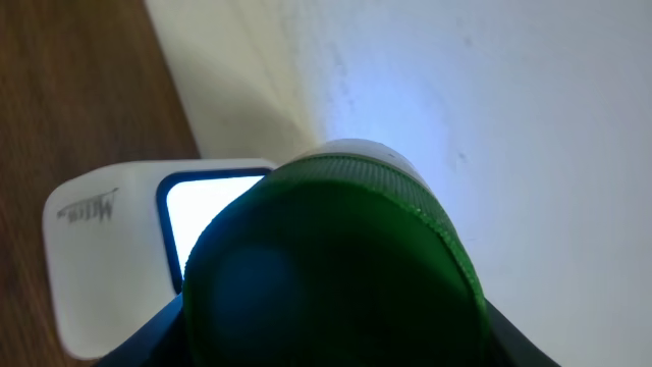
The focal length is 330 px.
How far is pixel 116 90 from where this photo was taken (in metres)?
0.247

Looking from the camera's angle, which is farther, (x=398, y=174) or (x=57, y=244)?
(x=57, y=244)

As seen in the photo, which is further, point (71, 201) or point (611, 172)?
point (611, 172)

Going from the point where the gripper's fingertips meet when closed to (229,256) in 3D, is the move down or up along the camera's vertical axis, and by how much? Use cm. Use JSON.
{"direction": "up", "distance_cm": 1.9}

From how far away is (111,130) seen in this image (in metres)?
0.234

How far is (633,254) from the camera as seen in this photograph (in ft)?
0.632

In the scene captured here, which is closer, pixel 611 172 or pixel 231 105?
pixel 611 172

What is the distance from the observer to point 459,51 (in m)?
0.215

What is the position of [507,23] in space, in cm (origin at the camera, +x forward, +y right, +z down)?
(20.2, 11.4, -9.8)

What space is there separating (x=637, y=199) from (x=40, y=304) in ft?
1.089

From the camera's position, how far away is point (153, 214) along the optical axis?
17.0cm

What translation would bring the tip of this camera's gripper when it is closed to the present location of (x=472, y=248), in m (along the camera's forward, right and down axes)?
(0.132, 0.103, 0.011)

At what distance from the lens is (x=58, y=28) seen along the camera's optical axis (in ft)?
0.734

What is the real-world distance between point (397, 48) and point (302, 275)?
0.204m

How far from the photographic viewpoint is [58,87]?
211 mm

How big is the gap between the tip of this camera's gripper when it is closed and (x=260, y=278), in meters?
0.032

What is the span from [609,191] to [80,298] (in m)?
0.297

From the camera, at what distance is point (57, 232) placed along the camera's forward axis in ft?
0.566

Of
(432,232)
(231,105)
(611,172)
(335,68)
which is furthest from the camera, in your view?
(231,105)

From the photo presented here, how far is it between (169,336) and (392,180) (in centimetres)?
5.5

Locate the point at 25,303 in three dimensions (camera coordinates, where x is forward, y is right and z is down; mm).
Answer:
(164, -149, 61)

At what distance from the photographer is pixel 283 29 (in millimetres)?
259

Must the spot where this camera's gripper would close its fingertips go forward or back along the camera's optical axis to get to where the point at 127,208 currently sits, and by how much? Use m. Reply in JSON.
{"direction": "forward", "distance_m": 0.070}

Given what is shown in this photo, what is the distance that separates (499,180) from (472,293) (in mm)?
175

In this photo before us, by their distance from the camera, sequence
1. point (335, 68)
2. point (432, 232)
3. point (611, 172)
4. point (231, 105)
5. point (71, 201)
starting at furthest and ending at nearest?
1. point (231, 105)
2. point (335, 68)
3. point (611, 172)
4. point (71, 201)
5. point (432, 232)

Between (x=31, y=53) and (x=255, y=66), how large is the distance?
0.144 meters

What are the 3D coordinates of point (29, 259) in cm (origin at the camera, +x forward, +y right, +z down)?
(17.1, -15.3, 4.0)
